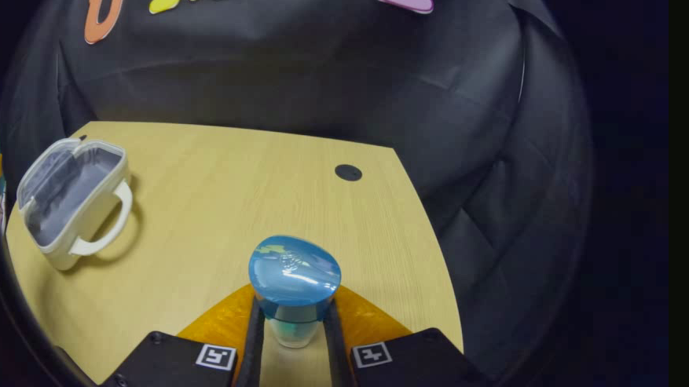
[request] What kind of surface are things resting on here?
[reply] They are on a light wood-coloured tabletop with dark sheeting behind it.
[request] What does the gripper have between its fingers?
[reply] A small container with a shiny blue top
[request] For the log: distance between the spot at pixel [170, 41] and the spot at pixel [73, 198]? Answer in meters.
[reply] 0.491
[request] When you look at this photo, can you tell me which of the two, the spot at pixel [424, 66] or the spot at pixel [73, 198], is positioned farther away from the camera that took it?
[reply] spot at pixel [424, 66]
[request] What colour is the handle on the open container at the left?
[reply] White
